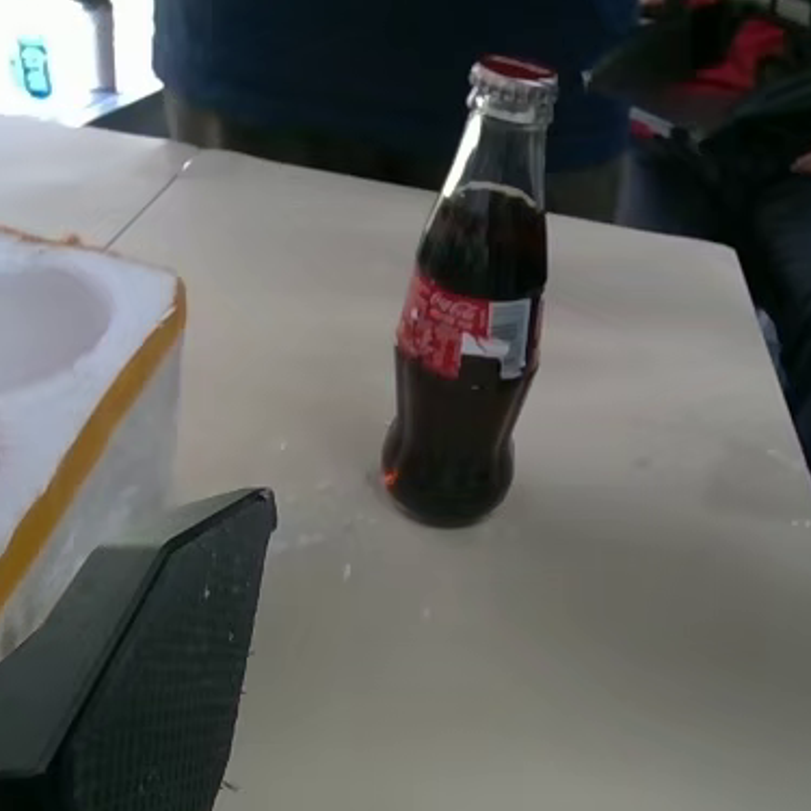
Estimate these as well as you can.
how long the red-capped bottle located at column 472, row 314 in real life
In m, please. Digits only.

0.171

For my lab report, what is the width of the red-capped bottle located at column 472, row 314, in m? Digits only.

0.047

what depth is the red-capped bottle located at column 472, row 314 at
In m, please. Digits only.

0.298

